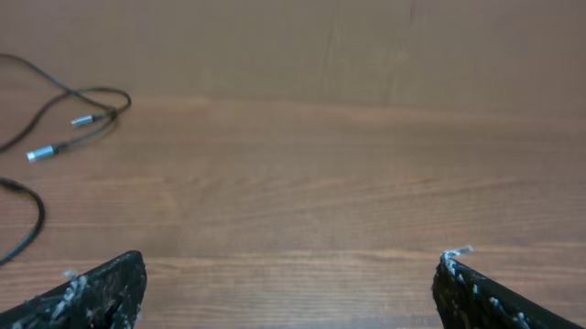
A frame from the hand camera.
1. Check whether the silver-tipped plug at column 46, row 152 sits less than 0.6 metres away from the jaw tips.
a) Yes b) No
a
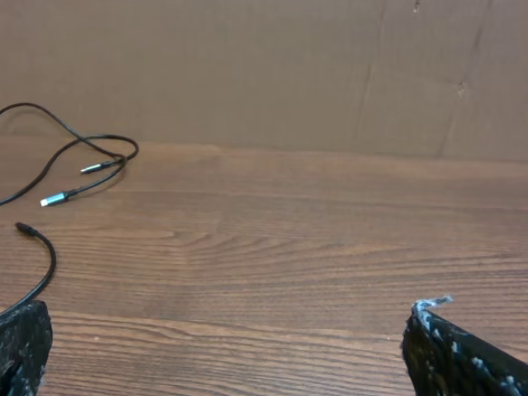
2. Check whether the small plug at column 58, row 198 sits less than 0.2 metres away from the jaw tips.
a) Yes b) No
b
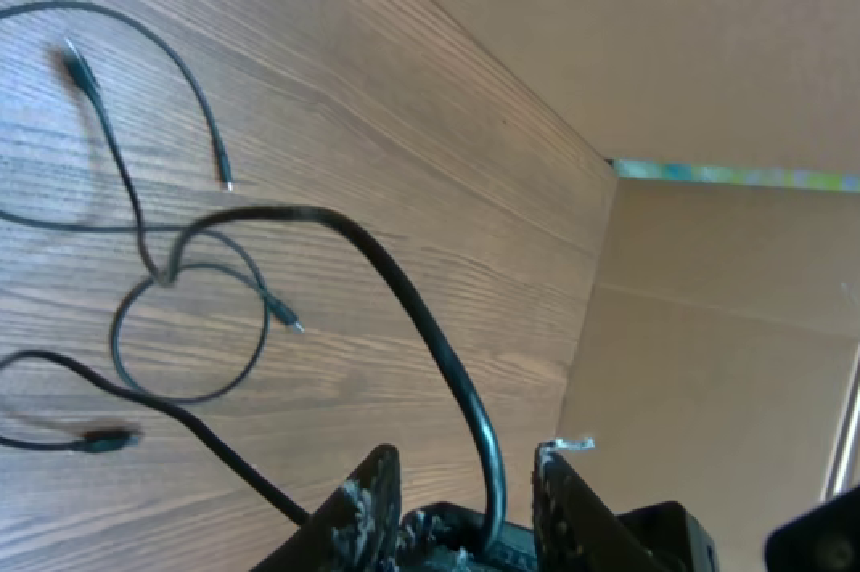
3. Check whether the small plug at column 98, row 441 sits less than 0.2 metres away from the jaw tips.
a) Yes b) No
b
